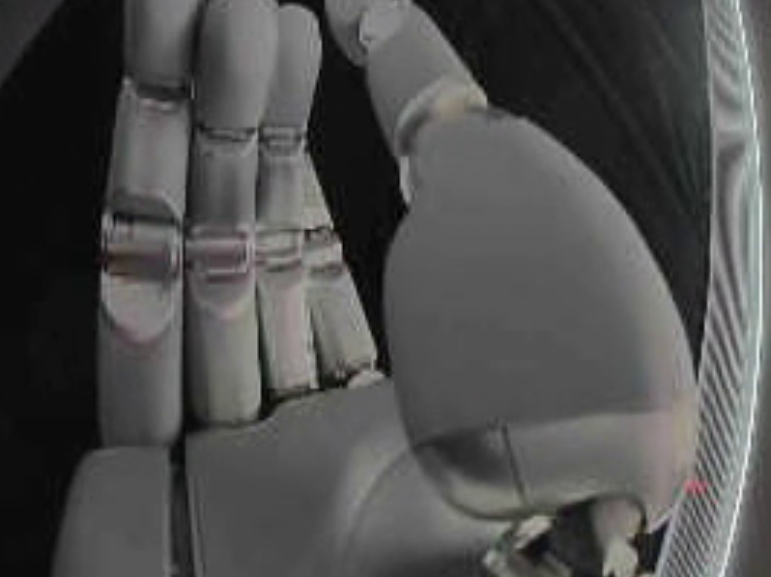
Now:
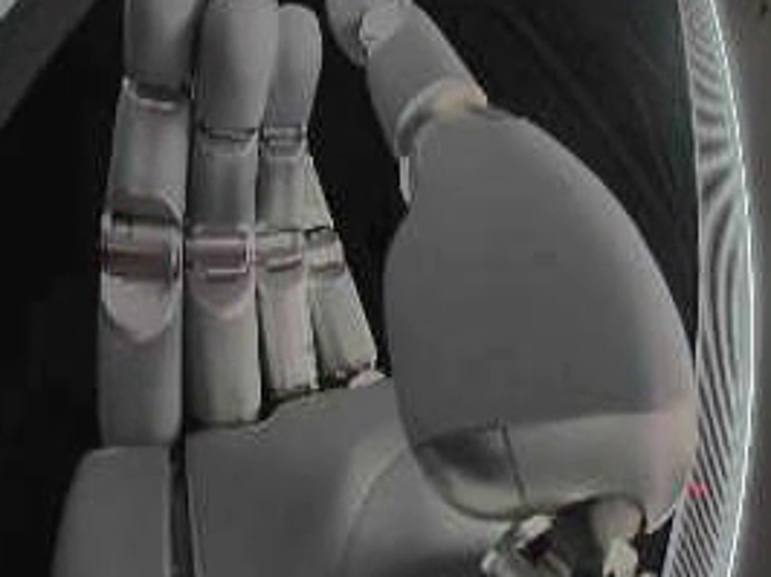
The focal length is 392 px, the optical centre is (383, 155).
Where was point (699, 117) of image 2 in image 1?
[719, 113]
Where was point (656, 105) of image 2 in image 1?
[675, 97]
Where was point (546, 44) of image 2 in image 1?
[570, 24]
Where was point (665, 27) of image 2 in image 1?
[687, 20]
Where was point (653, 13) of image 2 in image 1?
[676, 4]
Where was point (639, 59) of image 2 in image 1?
[660, 48]
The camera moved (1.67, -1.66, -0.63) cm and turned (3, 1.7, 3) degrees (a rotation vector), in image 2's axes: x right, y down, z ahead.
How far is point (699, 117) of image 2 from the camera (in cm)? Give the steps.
Match in image 1: (719, 113)
Lens distortion: too large to triangulate
Depth ≈ 154.6 cm
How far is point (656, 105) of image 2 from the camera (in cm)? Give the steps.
Match in image 1: (675, 97)
Lens distortion: too large to triangulate
Depth ≈ 136.6 cm
